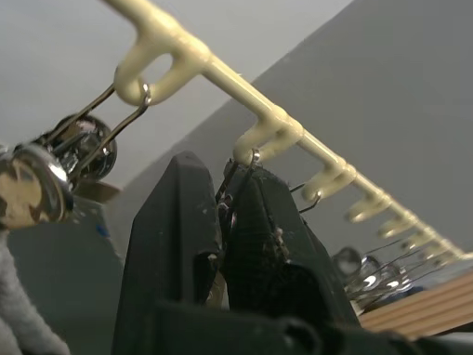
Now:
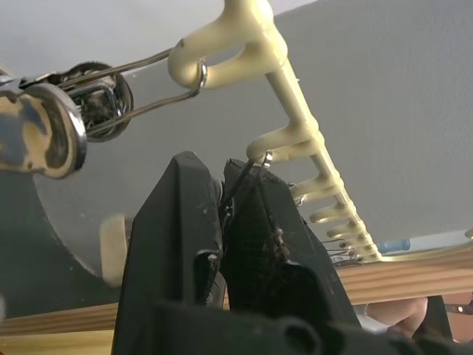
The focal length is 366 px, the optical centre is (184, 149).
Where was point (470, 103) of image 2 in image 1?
out of view
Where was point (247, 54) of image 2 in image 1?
moved
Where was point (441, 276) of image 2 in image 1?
out of view
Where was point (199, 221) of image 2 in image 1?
on the gripper
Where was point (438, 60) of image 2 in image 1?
out of view
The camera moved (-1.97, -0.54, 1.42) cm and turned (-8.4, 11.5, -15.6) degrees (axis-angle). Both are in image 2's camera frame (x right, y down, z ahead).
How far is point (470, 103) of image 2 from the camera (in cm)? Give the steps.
In image 1: out of view, so can't triangulate
Depth ≈ 58.0 cm
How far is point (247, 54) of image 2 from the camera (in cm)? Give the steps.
In image 1: it moved, so can't triangulate
Depth ≈ 8.7 cm
